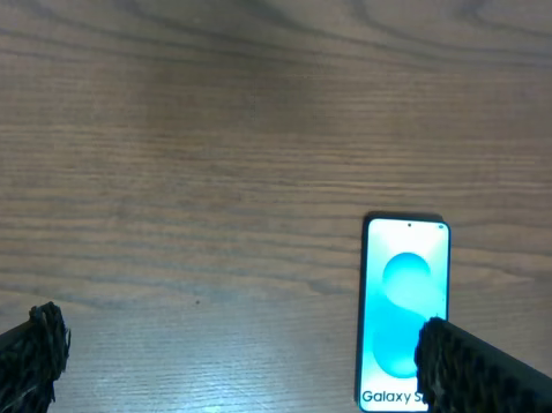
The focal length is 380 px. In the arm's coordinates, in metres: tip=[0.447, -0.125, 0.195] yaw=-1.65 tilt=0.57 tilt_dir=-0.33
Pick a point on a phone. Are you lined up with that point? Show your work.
Phone: at (404, 267)
Spot straight below the gripper: (199, 274)
Offset right in the picture ≈ 0.167 m
Offset up in the picture ≈ 0.006 m
Picture right, in the arm's axes = (cos(yaw), sin(yaw)) = (cos(-1.65), sin(-1.65)) = (-0.079, -0.997)
Picture up, in the arm's axes = (-sin(yaw), cos(yaw)) = (0.997, -0.079)
Move = offset right * picture right + offset up * picture up = 0.167 * (-0.079, -0.997) + 0.006 * (0.997, -0.079) = (-0.007, -0.167) m
New position = tip + move = (0.447, -0.125) + (-0.007, -0.167) = (0.440, -0.292) m
Distance to move = sqrt((-0.007)^2 + (-0.167)^2) = 0.167 m
Lined up (within 0.02 m)? 0.167 >= 0.02, so no
